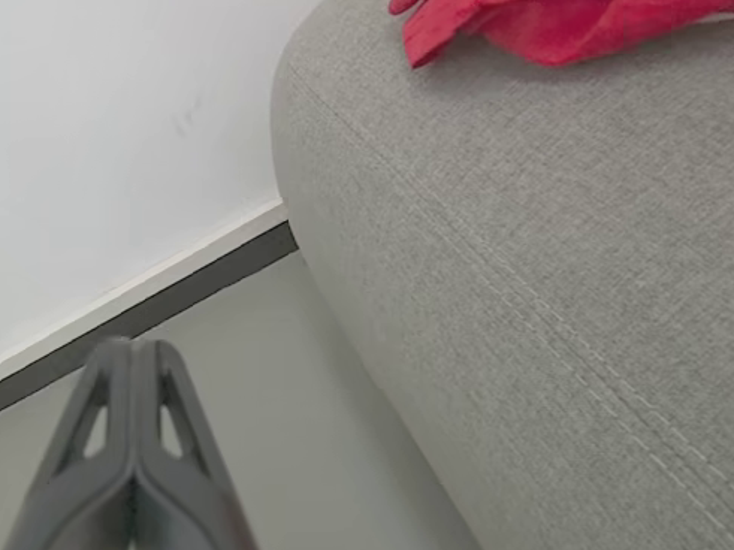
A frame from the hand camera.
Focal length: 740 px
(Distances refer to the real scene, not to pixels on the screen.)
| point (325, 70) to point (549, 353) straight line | 23 centimetres |
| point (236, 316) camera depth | 81 centimetres |
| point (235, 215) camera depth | 80 centimetres |
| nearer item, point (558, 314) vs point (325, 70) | point (558, 314) |
